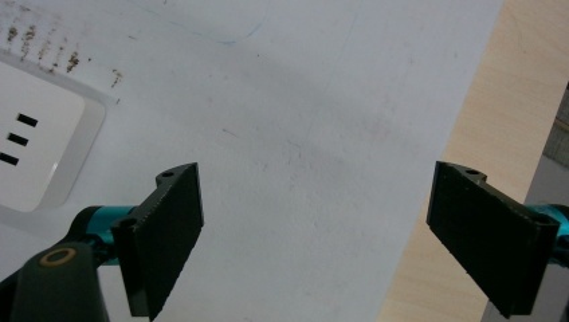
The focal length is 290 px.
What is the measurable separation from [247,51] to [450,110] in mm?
191

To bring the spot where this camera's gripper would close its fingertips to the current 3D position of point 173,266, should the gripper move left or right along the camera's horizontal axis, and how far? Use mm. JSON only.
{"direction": "left", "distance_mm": 39}

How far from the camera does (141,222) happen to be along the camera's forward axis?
0.07 m

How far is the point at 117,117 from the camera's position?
0.750 ft

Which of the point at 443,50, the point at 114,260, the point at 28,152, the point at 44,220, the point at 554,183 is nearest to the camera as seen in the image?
the point at 114,260

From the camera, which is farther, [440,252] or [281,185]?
[440,252]

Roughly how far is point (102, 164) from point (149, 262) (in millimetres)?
195

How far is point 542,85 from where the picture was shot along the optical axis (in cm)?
28.3

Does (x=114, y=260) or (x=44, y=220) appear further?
(x=44, y=220)

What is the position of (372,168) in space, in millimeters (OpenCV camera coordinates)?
(78, 7, 258)

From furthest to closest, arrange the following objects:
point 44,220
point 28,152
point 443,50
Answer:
point 443,50, point 44,220, point 28,152

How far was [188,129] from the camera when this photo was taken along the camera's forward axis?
0.774 ft

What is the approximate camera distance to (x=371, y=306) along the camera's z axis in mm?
257

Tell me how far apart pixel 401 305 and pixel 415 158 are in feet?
0.44

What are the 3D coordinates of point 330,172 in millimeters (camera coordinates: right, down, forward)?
(40, 10, 252)

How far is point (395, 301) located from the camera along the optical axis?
26.3 centimetres

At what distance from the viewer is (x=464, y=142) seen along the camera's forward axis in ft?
0.89

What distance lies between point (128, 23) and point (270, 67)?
11.7cm

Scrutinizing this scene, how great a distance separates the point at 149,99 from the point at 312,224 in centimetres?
16.8

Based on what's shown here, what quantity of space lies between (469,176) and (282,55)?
194 mm

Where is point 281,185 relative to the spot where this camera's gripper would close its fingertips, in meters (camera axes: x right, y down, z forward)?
(-0.011, 0.015, 0.134)

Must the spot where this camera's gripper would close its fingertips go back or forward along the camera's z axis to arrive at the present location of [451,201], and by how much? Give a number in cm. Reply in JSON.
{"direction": "back", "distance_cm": 2.1}

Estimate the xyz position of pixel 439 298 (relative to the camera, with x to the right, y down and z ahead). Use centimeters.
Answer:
(14.4, 12.8, 26.9)

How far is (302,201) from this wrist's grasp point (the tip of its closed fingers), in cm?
14.0

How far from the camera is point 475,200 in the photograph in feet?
0.26

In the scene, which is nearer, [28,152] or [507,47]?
[28,152]

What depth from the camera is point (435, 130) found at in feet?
0.87
